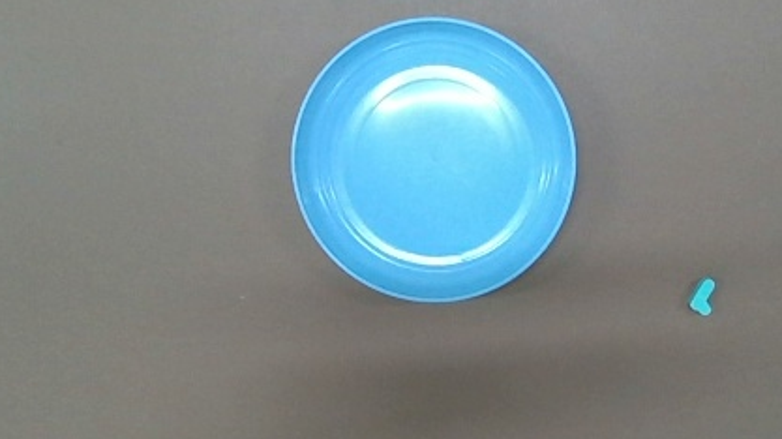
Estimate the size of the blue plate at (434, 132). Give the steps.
Actual span ≈ 19.8 cm
Edges: (434, 17), (434, 301)
Apparent span = 301 − 17 = 284 px
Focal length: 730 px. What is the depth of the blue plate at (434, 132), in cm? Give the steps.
Distance from the camera = focal length × actual span / apparent span = 730 × 19.8 / 284 = 50.9 cm
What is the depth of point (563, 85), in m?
0.520
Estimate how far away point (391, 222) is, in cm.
52.8
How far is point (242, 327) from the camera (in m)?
0.548
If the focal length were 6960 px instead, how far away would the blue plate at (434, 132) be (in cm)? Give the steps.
Distance from the camera = focal length × actual span / apparent span = 6960 × 19.8 / 284 = 485.2 cm
